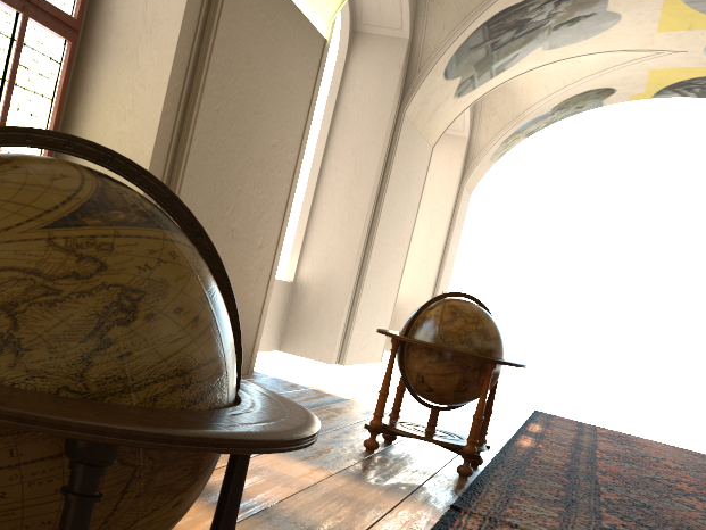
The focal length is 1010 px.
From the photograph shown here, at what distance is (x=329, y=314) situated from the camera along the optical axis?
16038 mm

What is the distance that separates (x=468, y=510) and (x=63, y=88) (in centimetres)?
478

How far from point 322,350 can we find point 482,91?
6.46 metres

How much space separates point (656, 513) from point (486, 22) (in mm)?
9742

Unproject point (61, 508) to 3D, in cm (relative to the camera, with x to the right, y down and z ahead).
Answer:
(-50, 42, 169)

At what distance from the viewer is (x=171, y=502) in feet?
6.13

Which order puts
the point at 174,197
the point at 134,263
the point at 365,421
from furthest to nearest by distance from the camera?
the point at 365,421, the point at 174,197, the point at 134,263

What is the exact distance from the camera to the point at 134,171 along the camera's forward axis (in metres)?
2.13

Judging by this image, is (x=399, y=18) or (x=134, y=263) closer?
(x=134, y=263)

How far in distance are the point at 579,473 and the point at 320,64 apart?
17.7ft

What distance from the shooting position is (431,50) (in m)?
16.2

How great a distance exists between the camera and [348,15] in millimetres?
15917

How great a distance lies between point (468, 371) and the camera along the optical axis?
814 cm

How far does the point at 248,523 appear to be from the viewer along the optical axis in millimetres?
4948

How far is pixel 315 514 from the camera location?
551 cm

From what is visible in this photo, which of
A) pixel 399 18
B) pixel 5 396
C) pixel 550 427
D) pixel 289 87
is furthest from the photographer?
pixel 399 18

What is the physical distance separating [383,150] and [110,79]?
26.4 feet

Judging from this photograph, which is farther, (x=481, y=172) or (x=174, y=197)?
(x=481, y=172)

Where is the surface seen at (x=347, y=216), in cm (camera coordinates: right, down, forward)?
(-10, -76, 1611)

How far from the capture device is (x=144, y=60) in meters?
8.45

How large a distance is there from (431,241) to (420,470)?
16.0 m

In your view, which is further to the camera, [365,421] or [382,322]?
[382,322]

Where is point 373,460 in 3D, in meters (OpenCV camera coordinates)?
(0.16, 1.52, 7.82)
